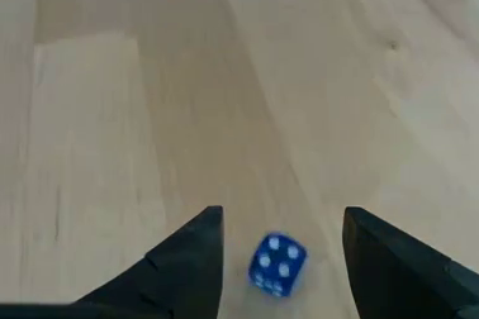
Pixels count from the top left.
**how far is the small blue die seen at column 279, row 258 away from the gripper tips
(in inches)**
Close to 0.7 inches.

